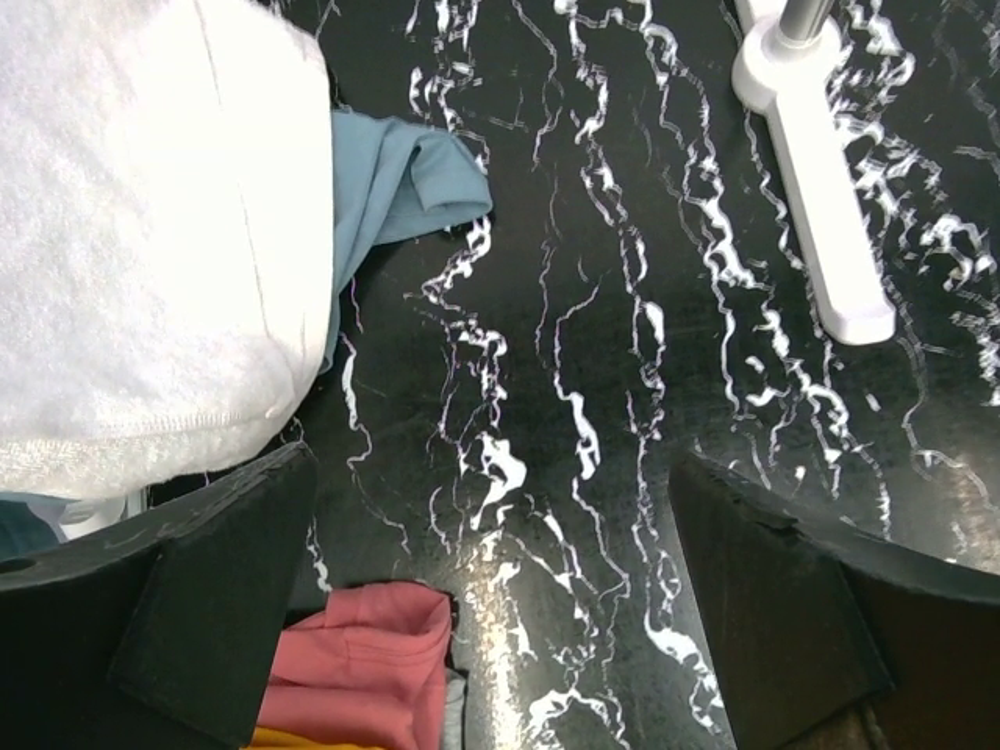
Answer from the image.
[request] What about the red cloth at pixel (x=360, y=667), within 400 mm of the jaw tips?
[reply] Yes
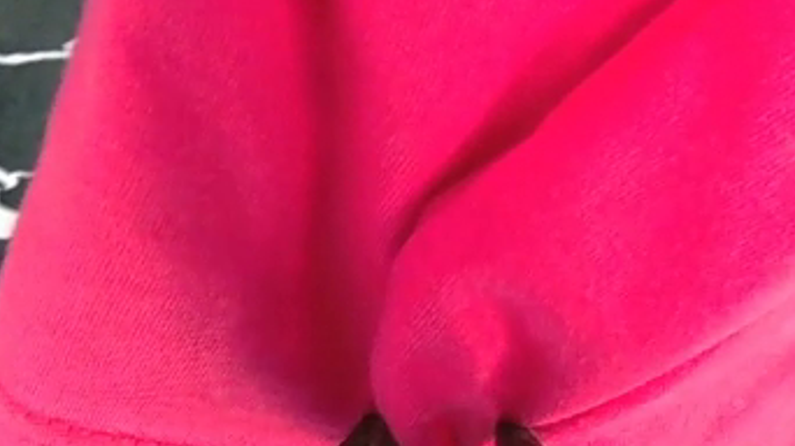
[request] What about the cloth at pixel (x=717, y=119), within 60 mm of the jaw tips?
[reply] No
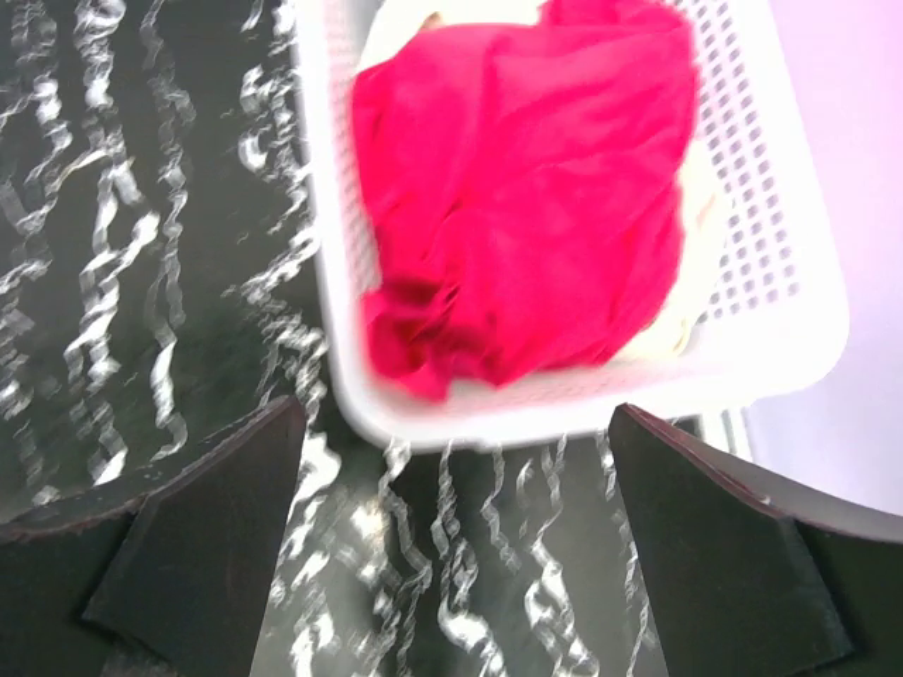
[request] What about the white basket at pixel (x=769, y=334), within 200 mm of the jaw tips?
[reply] No
